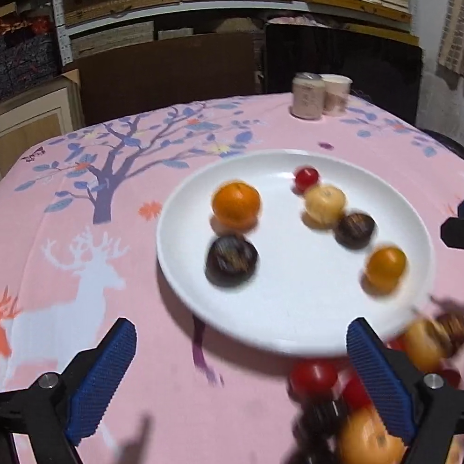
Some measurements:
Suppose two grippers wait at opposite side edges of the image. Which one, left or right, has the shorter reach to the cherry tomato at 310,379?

right

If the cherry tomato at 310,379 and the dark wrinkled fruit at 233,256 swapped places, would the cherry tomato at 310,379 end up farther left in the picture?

yes

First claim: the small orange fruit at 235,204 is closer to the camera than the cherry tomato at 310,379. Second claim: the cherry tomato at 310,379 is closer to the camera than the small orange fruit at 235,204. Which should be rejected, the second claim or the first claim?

the first claim

